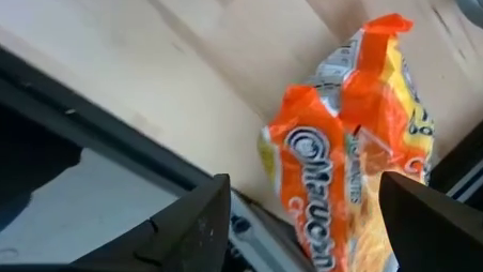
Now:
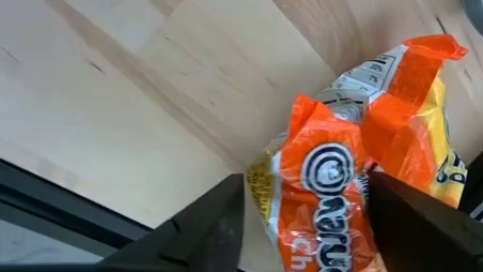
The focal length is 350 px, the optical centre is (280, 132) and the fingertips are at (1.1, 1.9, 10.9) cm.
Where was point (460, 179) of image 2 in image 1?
[427, 132]
